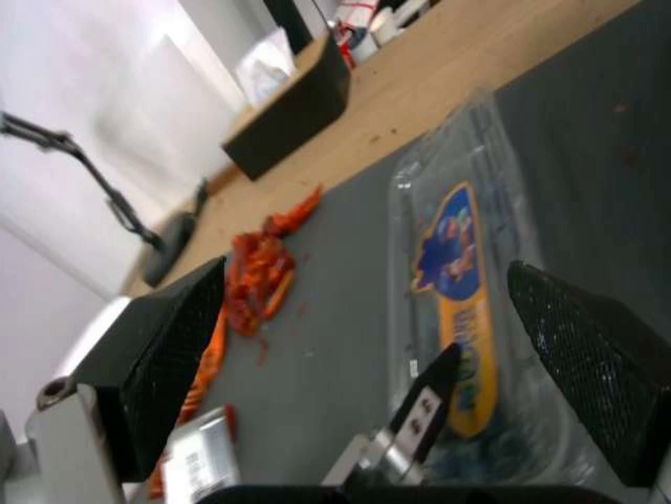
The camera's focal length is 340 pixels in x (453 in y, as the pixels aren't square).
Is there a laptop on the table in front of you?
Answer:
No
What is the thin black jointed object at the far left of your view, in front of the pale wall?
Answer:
It looks like a black desk lamp with a jointed arm.
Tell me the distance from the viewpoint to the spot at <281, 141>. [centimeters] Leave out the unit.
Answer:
58.9
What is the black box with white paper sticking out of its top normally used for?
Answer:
Holding and dispensing tissues
